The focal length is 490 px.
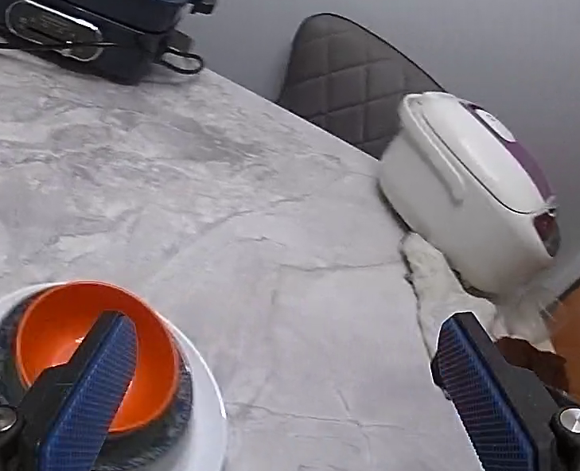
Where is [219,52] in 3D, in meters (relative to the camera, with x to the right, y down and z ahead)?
(-0.185, -0.473, 1.200)

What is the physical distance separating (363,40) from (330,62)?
3.78 inches

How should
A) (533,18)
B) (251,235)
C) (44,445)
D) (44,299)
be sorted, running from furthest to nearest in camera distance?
(533,18) → (251,235) → (44,299) → (44,445)

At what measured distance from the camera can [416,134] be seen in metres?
0.70

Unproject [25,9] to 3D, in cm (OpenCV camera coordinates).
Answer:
(-36.2, -29.9, 53.9)

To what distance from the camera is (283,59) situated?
1.20m

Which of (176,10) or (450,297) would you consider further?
(450,297)

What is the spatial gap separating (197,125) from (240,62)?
0.60 meters

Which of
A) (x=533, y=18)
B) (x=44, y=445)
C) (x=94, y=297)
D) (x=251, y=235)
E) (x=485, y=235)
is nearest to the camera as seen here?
(x=44, y=445)

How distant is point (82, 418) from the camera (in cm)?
9.0

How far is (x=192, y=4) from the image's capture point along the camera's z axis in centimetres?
63.8

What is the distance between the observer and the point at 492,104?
1.27 meters

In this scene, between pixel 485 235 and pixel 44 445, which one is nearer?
pixel 44 445

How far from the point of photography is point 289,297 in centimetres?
54.6

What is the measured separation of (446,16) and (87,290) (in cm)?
113.4

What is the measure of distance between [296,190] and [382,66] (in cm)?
54.9

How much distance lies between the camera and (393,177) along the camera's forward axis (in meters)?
0.76

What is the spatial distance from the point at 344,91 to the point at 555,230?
2.026ft

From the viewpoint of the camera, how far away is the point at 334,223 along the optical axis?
0.69 m

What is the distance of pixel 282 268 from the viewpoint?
1.878 ft

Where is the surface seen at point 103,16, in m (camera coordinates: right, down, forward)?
(-0.251, -0.288, 0.570)

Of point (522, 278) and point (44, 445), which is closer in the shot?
point (44, 445)

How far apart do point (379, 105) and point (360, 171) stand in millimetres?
328
